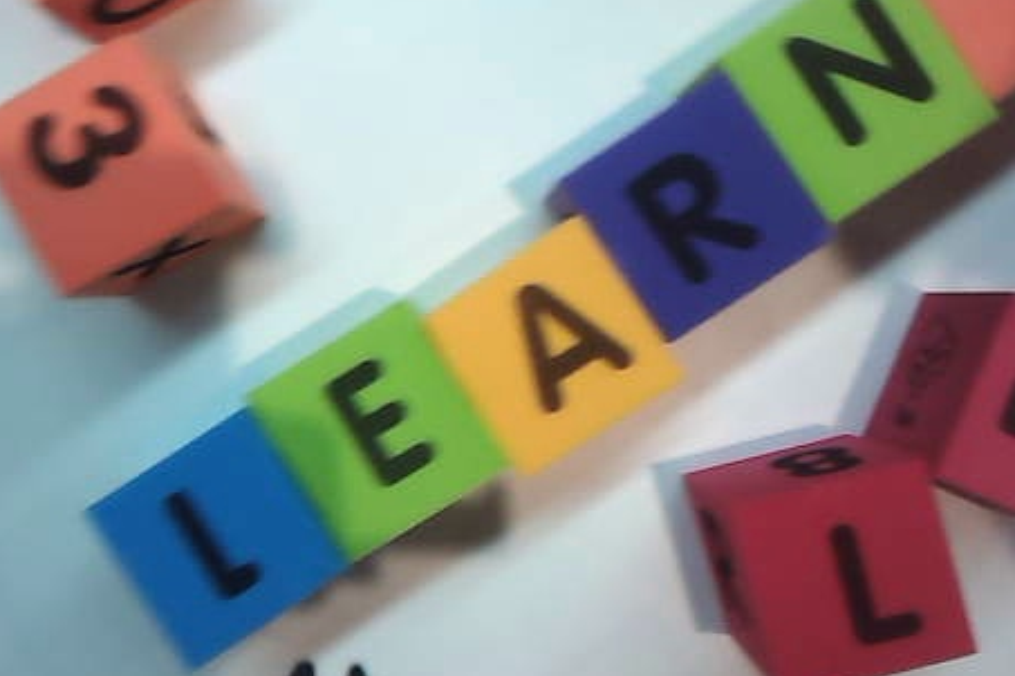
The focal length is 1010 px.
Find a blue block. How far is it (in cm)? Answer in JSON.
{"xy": [216, 536], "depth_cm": 26.0}
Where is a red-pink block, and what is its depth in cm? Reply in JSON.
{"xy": [1002, 386], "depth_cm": 25.3}
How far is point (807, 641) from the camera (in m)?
0.252
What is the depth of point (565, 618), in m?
0.308
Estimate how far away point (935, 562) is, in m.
0.250
